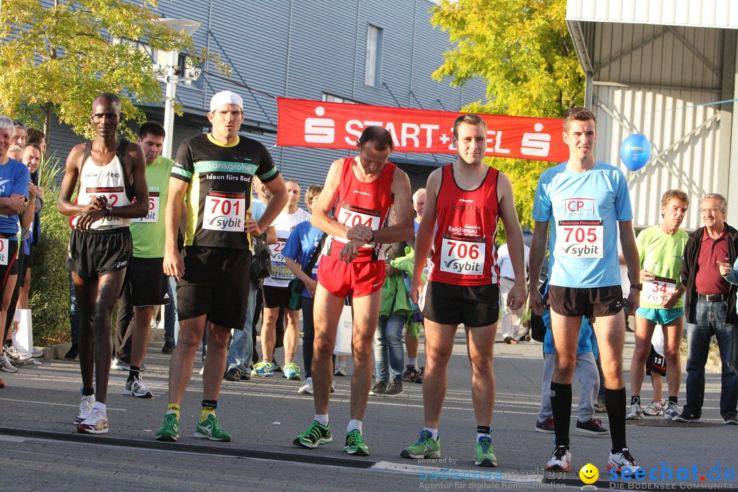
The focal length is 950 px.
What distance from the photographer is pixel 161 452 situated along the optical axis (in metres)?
5.76

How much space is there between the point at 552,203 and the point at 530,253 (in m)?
0.36

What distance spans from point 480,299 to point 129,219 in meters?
2.57

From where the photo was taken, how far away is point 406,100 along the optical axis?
40750 millimetres

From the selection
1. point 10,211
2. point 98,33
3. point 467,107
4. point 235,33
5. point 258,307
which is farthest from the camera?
point 235,33

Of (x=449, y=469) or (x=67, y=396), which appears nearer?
(x=449, y=469)

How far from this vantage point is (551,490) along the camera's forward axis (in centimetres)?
534

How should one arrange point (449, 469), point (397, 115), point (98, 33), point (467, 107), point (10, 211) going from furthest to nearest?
point (467, 107), point (98, 33), point (397, 115), point (10, 211), point (449, 469)

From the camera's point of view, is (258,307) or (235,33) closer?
(258,307)

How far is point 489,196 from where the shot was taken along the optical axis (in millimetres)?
6207

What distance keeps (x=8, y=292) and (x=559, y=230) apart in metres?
5.00

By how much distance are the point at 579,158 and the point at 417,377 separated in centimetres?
586

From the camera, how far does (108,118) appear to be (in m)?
6.62

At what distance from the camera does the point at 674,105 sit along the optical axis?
20.7 m

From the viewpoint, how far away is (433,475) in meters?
5.62

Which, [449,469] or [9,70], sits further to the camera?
[9,70]

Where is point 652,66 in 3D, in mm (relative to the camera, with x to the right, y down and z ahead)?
(6161, -3901, 20672)

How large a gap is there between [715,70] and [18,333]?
52.4 feet

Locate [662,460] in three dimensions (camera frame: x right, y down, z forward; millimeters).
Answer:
(2043, 1496, 6617)

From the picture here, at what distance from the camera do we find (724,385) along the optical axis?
9102 millimetres

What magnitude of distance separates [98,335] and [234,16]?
86.9ft

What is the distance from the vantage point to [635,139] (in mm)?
15945

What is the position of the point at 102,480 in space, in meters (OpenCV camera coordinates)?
(-1.38, 1.22, 4.93)
